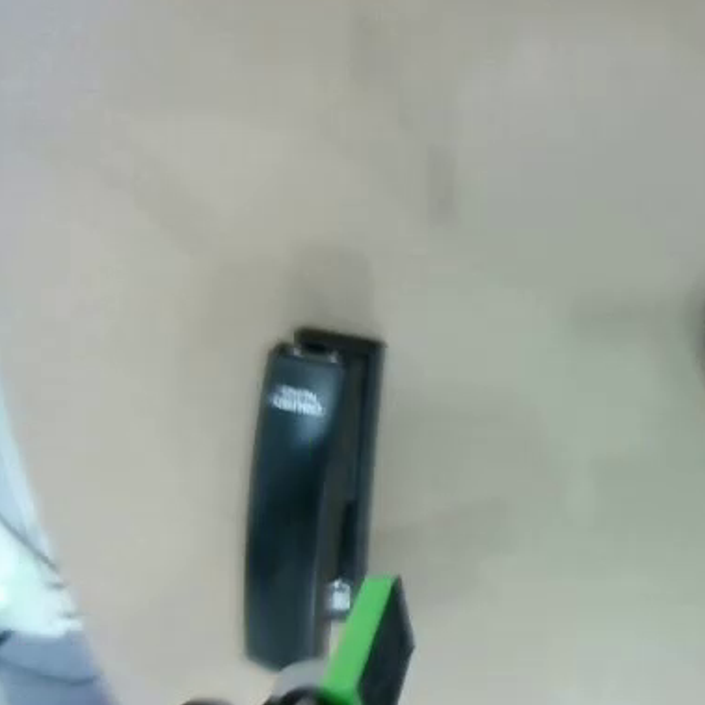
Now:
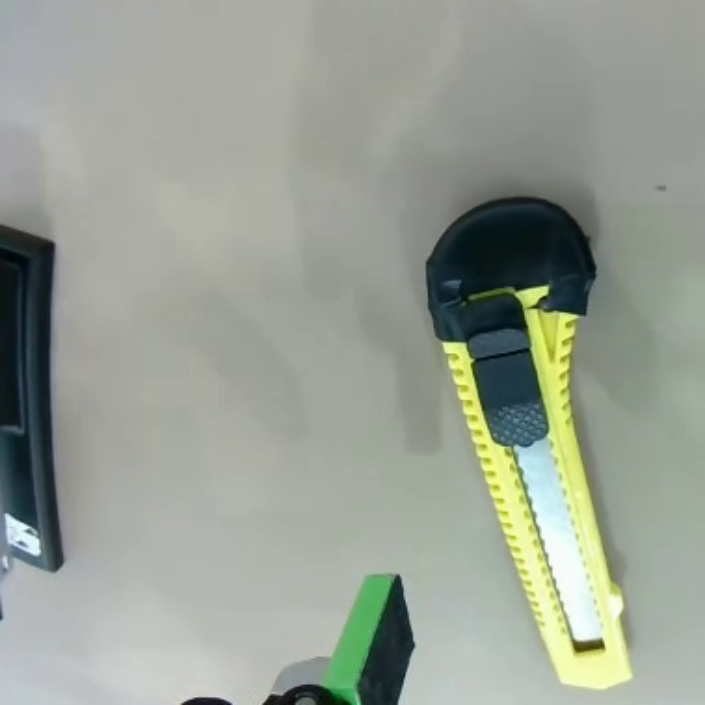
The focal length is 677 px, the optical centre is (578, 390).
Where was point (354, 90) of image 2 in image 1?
[641, 217]
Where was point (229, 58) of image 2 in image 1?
[541, 197]
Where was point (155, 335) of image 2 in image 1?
[485, 407]
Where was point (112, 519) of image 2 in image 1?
[426, 566]
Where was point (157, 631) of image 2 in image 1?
[453, 662]
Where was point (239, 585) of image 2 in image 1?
[542, 604]
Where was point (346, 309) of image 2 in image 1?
[646, 372]
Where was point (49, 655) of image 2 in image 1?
out of view
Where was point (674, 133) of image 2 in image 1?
out of view
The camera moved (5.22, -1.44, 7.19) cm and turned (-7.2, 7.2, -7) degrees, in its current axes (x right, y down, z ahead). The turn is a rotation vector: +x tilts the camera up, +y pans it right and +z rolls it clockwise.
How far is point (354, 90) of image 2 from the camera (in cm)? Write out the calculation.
Match in image 1: (641, 217)
Lens distortion: too large to triangulate
Depth by eye ≈ 13.5 cm
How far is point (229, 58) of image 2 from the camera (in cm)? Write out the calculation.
Match in image 1: (541, 197)
Lens distortion: too large to triangulate
Depth by eye ≈ 12.9 cm
